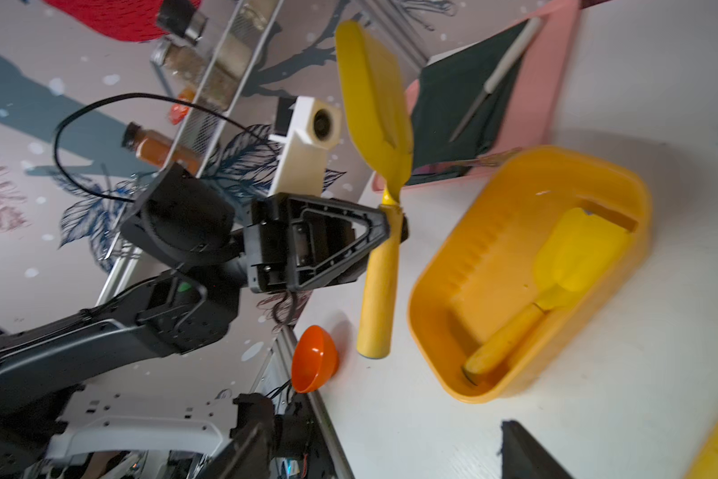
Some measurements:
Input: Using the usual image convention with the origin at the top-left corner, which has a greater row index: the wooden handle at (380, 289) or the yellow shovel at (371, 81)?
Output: the wooden handle
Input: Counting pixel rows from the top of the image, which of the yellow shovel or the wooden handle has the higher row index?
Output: the wooden handle
